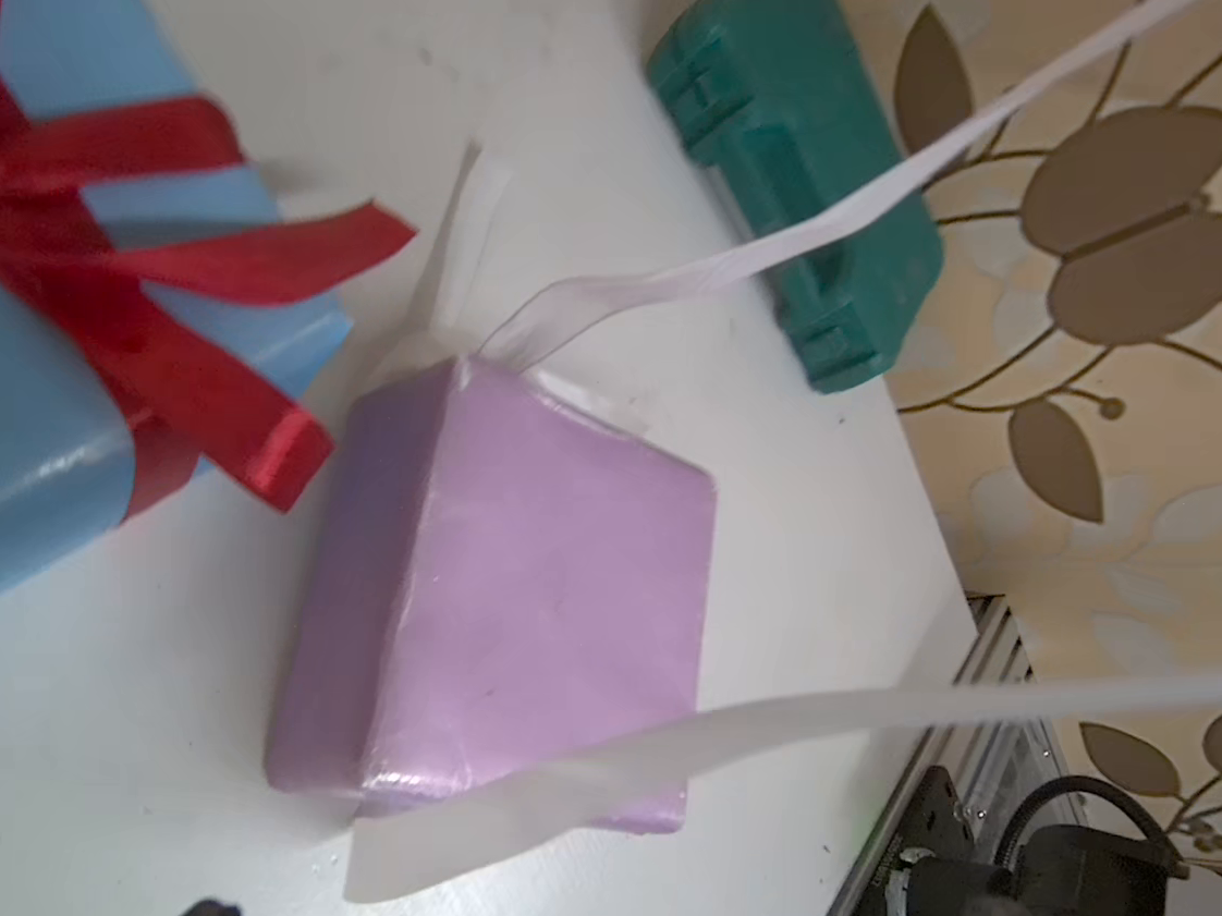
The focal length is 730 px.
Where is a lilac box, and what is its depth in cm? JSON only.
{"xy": [510, 578], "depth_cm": 23.5}
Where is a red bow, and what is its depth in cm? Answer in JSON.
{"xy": [37, 230], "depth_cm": 16.1}
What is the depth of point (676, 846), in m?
0.363
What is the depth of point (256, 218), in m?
0.198
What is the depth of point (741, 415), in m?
0.458
